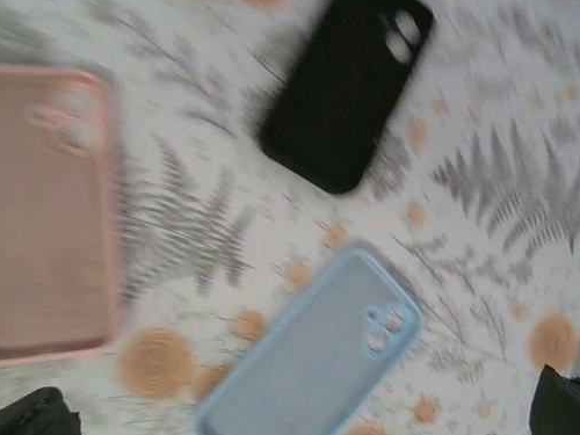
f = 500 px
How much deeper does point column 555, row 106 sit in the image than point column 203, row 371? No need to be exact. Approximately 99 mm
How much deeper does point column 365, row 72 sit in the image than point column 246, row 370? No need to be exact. Approximately 45 mm
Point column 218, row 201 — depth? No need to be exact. Approximately 300 mm
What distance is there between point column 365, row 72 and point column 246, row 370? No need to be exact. Approximately 206 mm
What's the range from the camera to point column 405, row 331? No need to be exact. Approximately 329 mm
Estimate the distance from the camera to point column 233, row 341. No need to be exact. Approximately 296 mm
